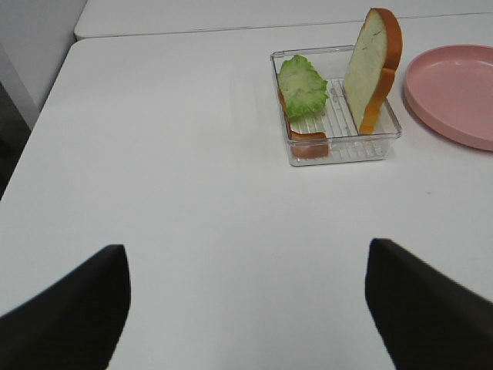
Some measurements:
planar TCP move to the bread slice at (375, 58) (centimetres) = 16 right, then 3 up
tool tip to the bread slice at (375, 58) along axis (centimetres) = 37
